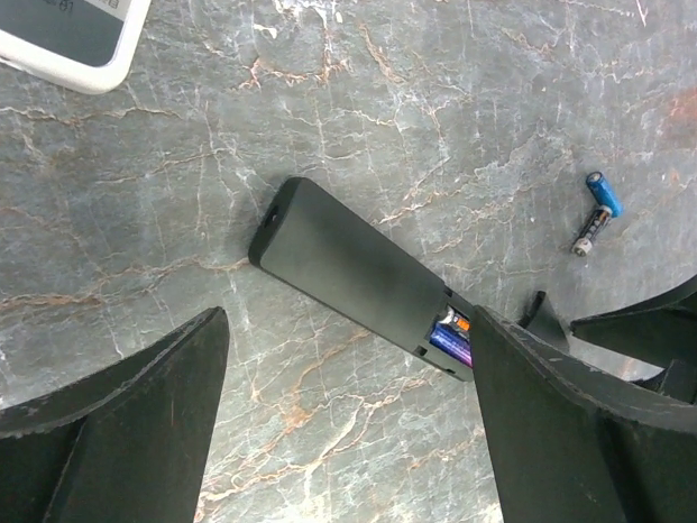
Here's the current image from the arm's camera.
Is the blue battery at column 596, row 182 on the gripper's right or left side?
Should be right.
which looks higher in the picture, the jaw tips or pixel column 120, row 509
The jaw tips are higher in the picture.
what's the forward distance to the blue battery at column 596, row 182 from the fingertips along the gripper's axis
About 16.0cm.
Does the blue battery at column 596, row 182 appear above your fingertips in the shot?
Yes.
